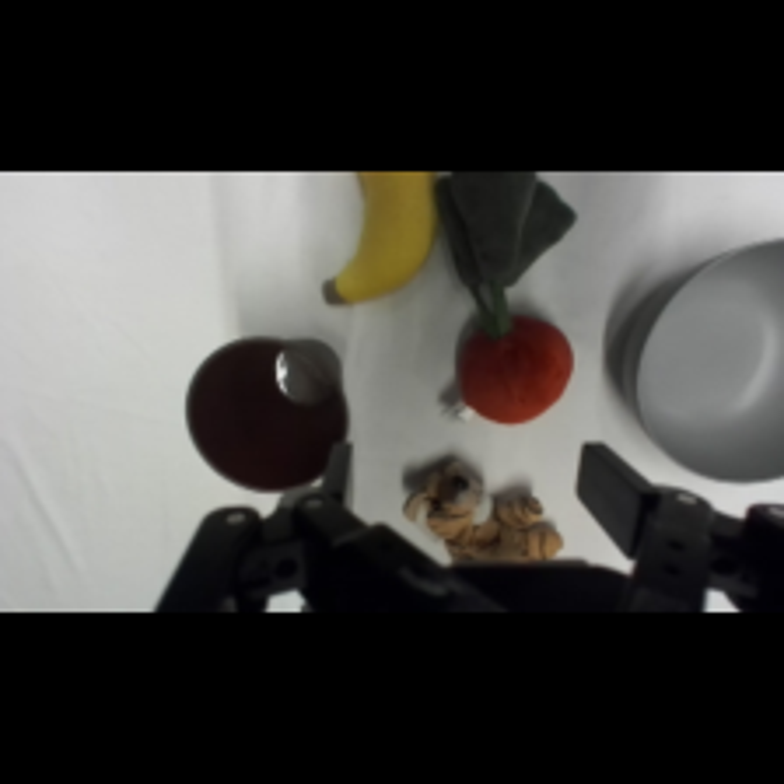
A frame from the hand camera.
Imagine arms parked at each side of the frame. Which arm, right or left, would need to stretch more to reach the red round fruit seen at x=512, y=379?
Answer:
left
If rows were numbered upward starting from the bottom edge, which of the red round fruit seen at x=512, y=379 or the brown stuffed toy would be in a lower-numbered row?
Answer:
the brown stuffed toy
